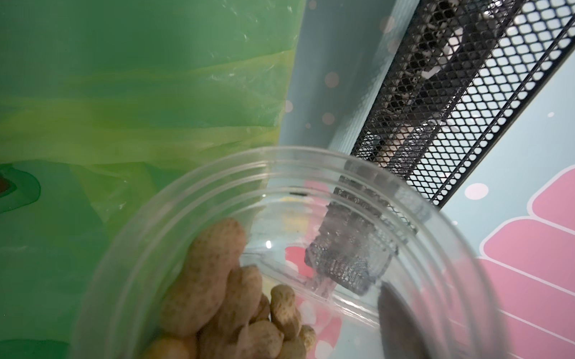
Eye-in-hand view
What distance is pixel [266, 18] from the camera at (centimetres)? Tell me briefly. Relative to the camera, pixel [266, 18] sits at a depth of 12.1 centimetres.
Camera-wise, pixel [113, 41] or pixel [523, 95], which is closer? Tell me briefly. Between pixel [113, 41] and pixel [523, 95], the lens is nearest to pixel [113, 41].
Which lies at the greater depth: pixel [342, 84] or pixel [356, 326]? Tell me briefly. Of pixel [342, 84] and pixel [356, 326], the one farther from the camera is pixel [342, 84].
